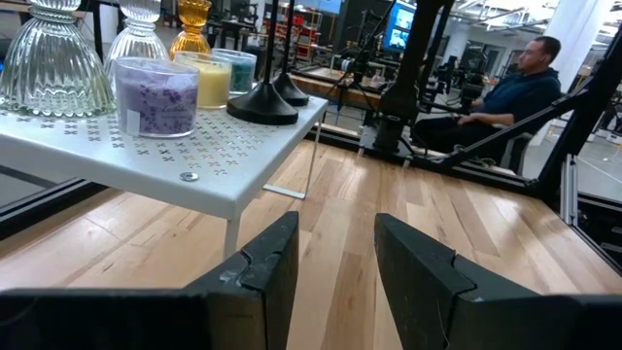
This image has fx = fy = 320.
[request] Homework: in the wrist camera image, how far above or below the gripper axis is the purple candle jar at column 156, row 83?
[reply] 4.3cm up
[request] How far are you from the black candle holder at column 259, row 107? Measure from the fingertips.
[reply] ~21.2cm
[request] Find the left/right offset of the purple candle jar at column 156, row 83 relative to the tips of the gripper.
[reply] 11.4cm to the left
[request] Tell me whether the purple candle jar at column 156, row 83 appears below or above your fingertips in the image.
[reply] above
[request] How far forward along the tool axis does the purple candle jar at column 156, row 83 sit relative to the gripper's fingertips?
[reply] ~11.8cm
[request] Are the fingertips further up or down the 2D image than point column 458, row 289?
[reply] up
